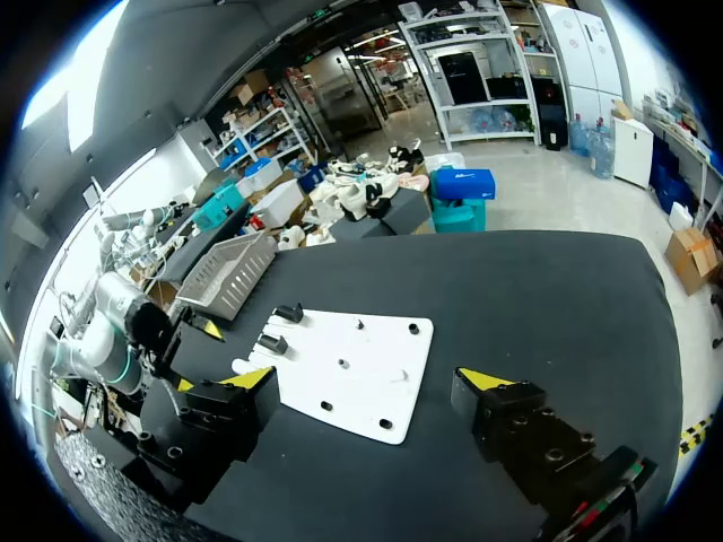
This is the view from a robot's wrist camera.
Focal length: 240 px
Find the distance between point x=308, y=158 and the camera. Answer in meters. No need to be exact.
about 3.28 meters
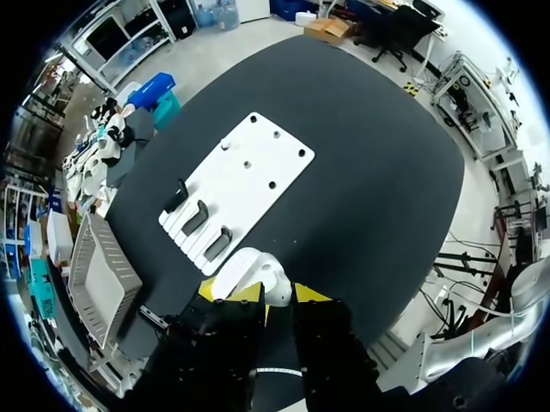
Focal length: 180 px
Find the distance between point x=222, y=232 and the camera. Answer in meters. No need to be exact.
about 0.28 meters
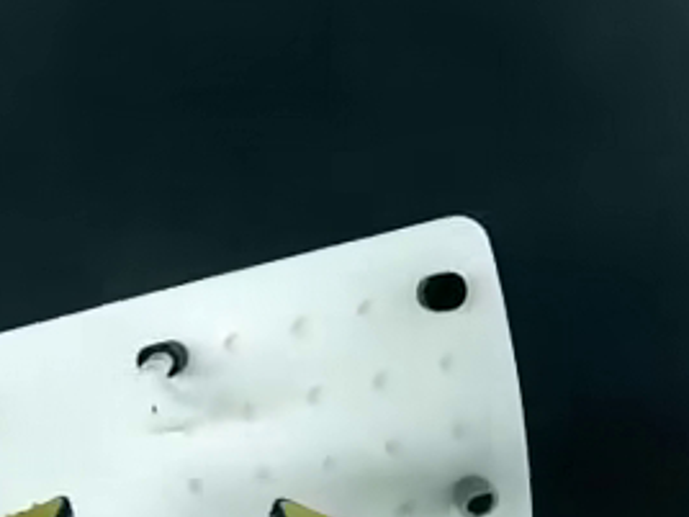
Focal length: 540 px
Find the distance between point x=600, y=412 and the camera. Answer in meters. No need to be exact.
about 0.16 meters
